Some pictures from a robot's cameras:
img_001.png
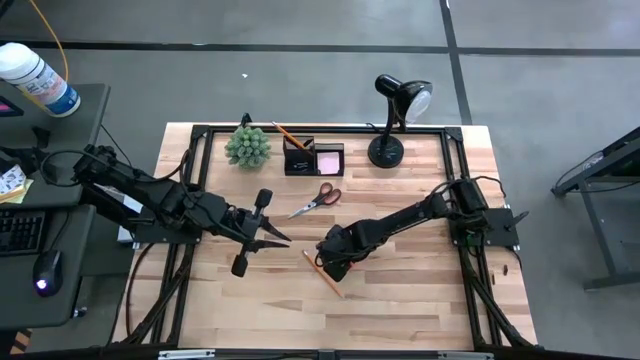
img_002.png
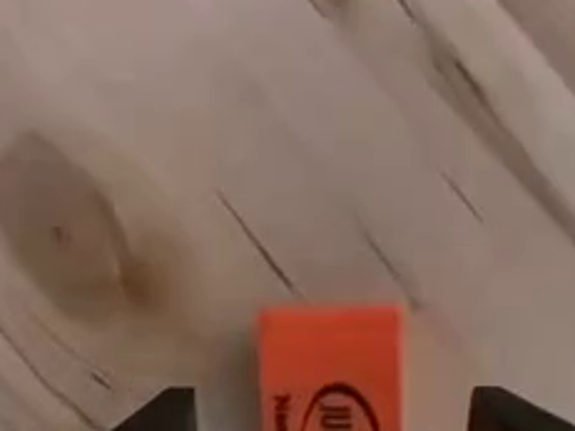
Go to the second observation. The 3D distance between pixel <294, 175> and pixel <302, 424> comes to 3 centimeters.
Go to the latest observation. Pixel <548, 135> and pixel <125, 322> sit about 6 centimeters from each other.
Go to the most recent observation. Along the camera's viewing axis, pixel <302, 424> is 10 centimeters out.
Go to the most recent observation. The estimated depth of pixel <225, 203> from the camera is 11 centimeters.
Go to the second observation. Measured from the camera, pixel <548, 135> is 11 centimeters away.
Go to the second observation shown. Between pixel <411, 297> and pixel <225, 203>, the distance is 3 centimeters.
